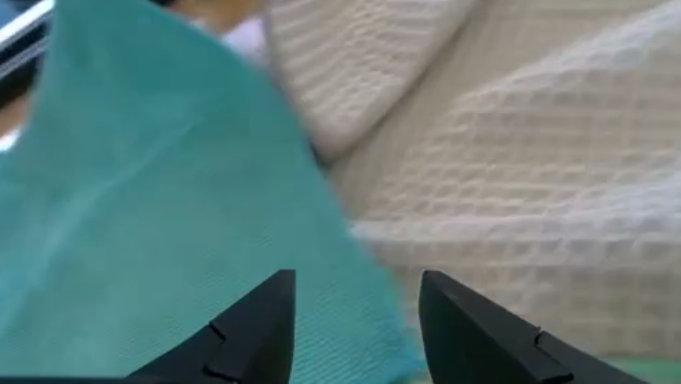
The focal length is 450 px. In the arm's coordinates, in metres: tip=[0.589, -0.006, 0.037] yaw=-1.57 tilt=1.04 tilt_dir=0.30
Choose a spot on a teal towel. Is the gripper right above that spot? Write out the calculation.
Teal towel: at (98, 236)
Going straight down, the gripper lands at: (403, 333)
Gap right in the image ≈ -0.144 m
Gap up in the image ≈ 0.070 m
Image right, in the arm's axes = (cos(yaw), sin(yaw)) = (cos(-1.57), sin(-1.57)) = (0.001, -1.000)
Image up, in the arm's axes = (-sin(yaw), cos(yaw)) = (1.000, 0.001)
Move = gap right × image right + gap up × image up = -0.144 × (0.001, -1.000) + 0.070 × (1.000, 0.001) = (0.070, 0.144) m
Target = tip + move = (0.589, -0.006) + (0.070, 0.144) = (0.659, 0.138) m
Distance to move = √(0.070² + 0.144²) = 0.160 m
Lined up (within 0.02 m)? 0.160 ≥ 0.02, so no
